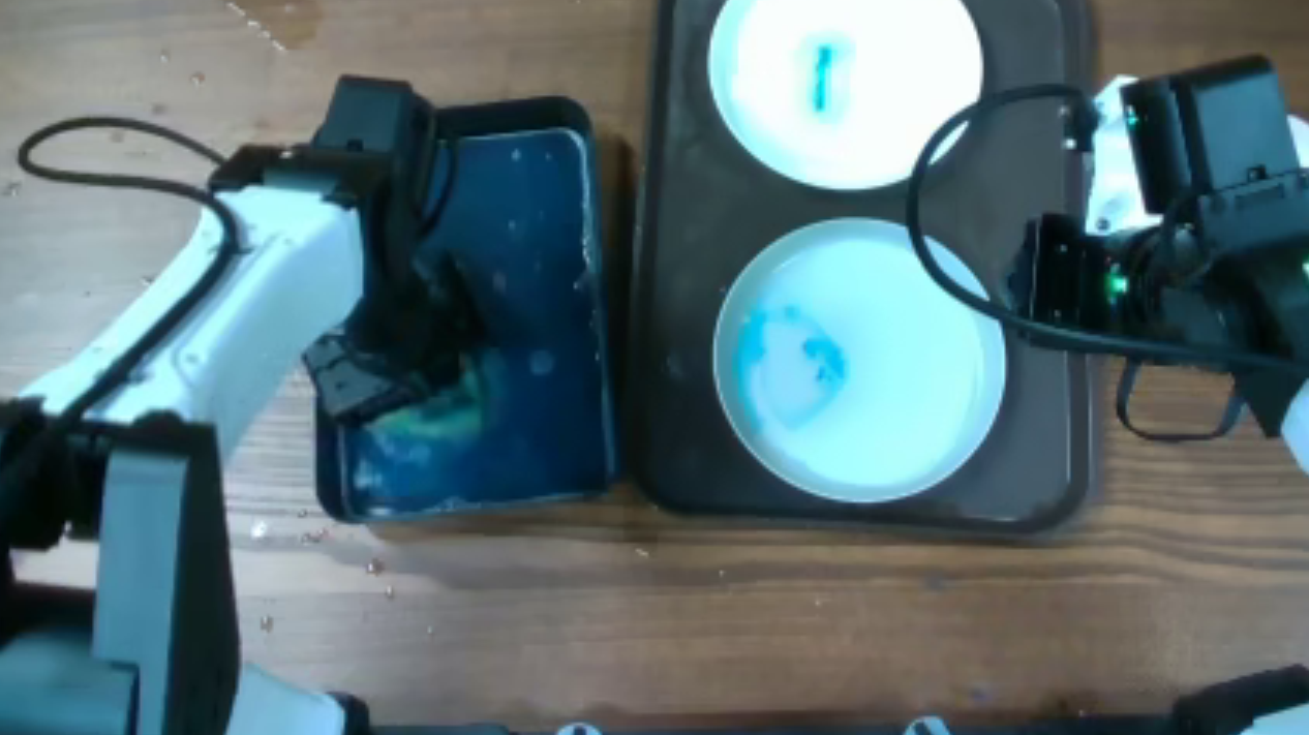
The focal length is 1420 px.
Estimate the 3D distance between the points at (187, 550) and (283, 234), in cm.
17.7
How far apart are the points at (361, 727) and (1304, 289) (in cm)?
49.4
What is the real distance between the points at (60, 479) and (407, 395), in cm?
33.3
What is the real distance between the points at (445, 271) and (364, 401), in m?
0.09
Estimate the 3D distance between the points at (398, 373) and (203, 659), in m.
0.33
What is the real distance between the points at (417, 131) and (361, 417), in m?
0.17
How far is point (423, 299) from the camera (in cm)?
76.5
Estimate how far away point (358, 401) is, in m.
0.79
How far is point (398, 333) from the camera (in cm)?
75.5
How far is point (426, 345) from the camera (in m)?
0.79
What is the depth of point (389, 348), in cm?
75.6
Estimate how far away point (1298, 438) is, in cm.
52.6
